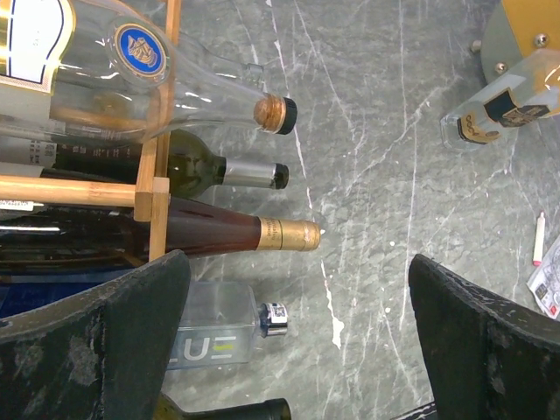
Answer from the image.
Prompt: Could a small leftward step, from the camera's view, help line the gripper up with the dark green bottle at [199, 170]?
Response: Yes.

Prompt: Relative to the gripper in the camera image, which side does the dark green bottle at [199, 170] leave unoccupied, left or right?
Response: Right.

